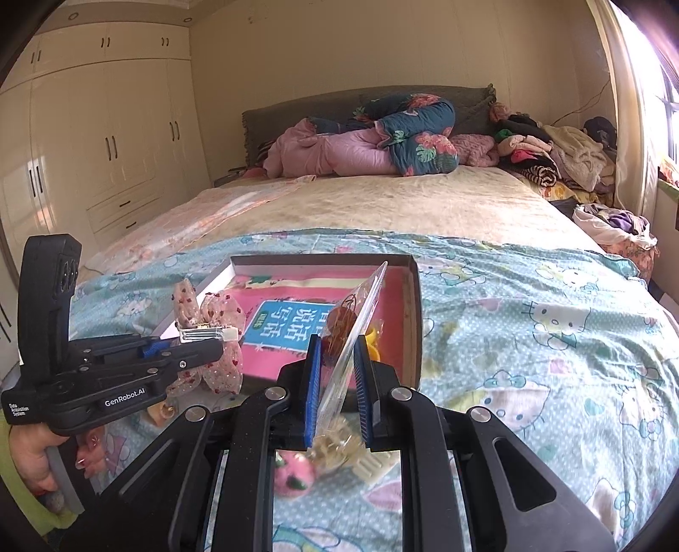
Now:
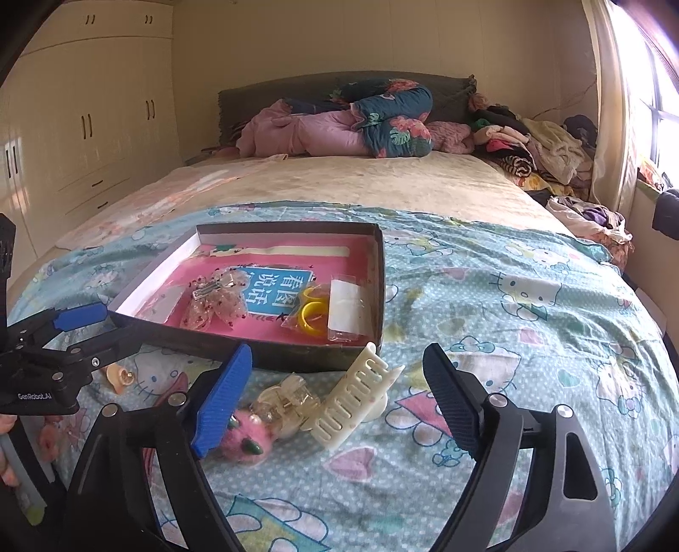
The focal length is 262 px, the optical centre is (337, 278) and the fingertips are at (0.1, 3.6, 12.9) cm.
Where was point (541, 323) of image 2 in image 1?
[570, 351]
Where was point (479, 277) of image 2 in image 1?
[512, 307]
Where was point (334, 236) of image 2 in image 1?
[369, 268]
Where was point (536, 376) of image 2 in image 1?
[563, 407]
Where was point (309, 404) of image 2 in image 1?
[352, 444]
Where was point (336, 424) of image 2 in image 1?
[377, 462]
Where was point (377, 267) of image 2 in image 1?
[414, 300]
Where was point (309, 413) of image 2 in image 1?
[351, 452]
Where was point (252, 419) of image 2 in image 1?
[297, 458]
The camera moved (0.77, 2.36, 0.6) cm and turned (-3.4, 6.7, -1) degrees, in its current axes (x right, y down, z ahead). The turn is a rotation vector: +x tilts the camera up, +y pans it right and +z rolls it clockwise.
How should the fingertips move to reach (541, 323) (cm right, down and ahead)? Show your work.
Same point in image 1: (570, 351)
Lens distortion: too large to triangulate
Depth: about 22.2 cm
Right of the camera: about 22.8 cm
Down from the camera: about 5.0 cm
From the fingertips = (right, down, depth) - fingertips = (22.8, 5.0, 22.2) - (0.1, 3.6, 12.9) = (22.7, 1.4, 9.3) cm
Between the fingers? no
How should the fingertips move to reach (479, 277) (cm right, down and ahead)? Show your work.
Same point in image 1: (512, 307)
Lens distortion: too large to triangulate
Depth: about 28.1 cm
Right of the camera: about 17.1 cm
Down from the camera: about -0.1 cm
From the fingertips = (right, down, depth) - fingertips = (17.1, -0.1, 28.1) - (0.1, 3.6, 12.9) = (17.0, -3.7, 15.2) cm
Between the fingers? no
